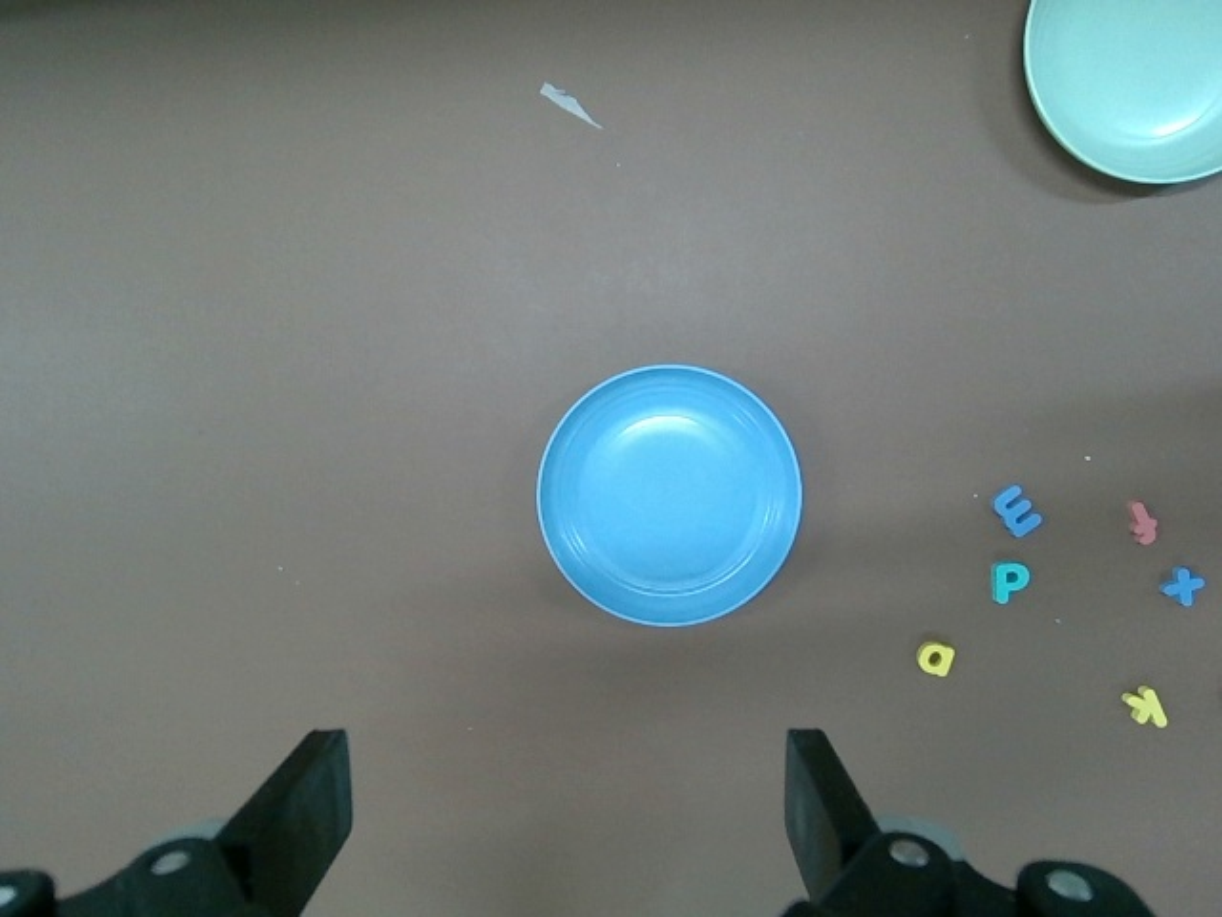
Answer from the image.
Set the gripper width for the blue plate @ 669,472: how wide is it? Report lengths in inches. Roughly 7.7 in.
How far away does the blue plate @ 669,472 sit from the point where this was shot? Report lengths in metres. Roughly 0.570 m.
